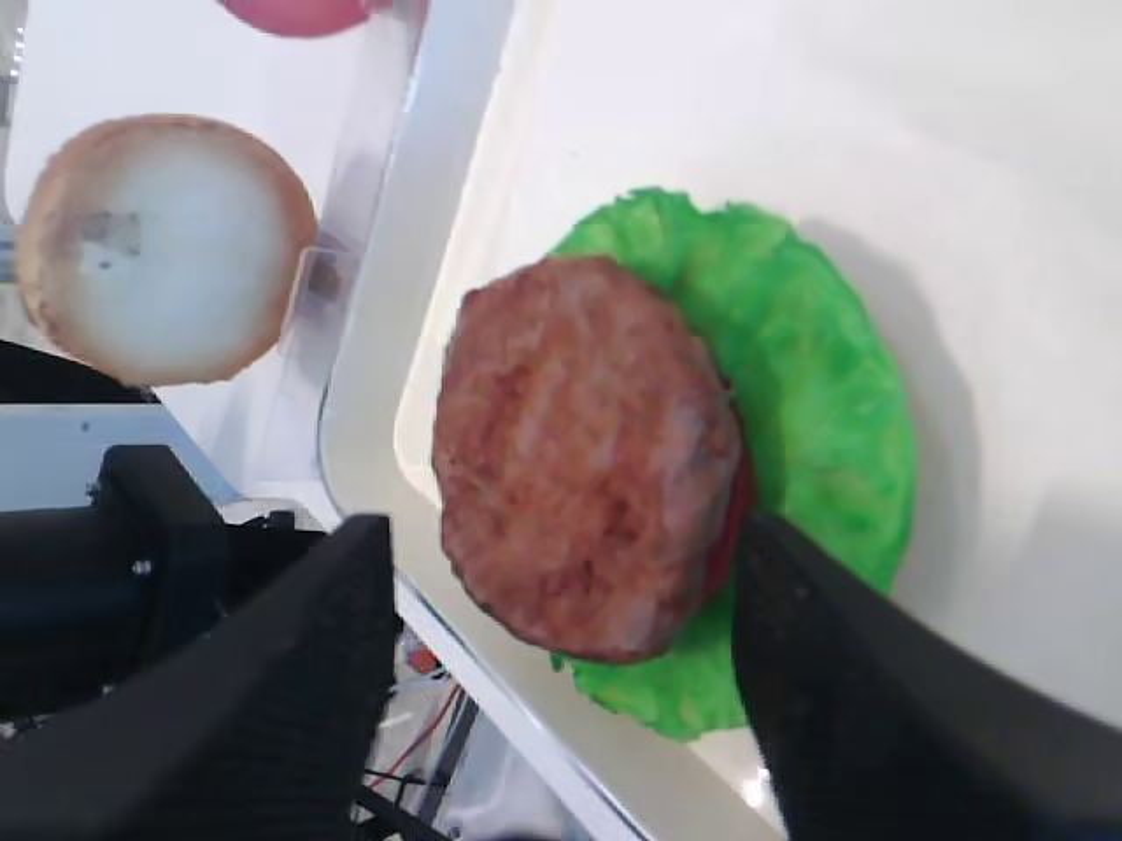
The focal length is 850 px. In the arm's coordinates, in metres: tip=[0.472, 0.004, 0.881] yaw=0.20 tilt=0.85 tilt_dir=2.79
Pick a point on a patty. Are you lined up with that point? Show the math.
Patty: at (588, 456)
Spot straight below the gripper: (850, 516)
Error right in the picture ≈ -0.037 m
Error up in the picture ≈ 0.014 m
Picture right, in the arm's axes = (cos(yaw), sin(yaw)) = (cos(0.20), sin(0.20)) = (0.980, 0.199)
Picture up, in the arm's axes = (-sin(yaw), cos(yaw)) = (-0.199, 0.980)
Move = error right * picture right + error up * picture up = -0.037 * (0.980, 0.199) + 0.014 * (-0.199, 0.980) = (-0.039, 0.006) m
Goal = tip + move = (0.472, 0.004) + (-0.039, 0.006) = (0.433, 0.010) m
Length of the move = sqrt((-0.039)^2 + 0.006^2) = 0.039 m
Lined up (within 0.02 m)? 0.039 >= 0.02, so no
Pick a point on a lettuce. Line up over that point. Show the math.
Lettuce: at (824, 388)
Spot straight below the gripper: (850, 516)
Error right in the picture ≈ 0.007 m (measured in the arm's xy plane; from this camera angle, the point appears left of the landing spot)
Error up in the picture ≈ 0.027 m
Picture right, in the arm's axes = (cos(yaw), sin(yaw)) = (cos(0.20), sin(0.20)) = (0.980, 0.199)
Picture up, in the arm's axes = (-sin(yaw), cos(yaw)) = (-0.199, 0.980)
Move = error right * picture right + error up * picture up = 0.007 * (0.980, 0.199) + 0.027 * (-0.199, 0.980) = (0.001, 0.028) m
Goal = tip + move = (0.472, 0.004) + (0.001, 0.028) = (0.473, 0.032) m
Length of the move = sqrt(0.001^2 + 0.028^2) = 0.028 m
Lined up before moving (within 0.02 m)? 0.028 >= 0.02, so no
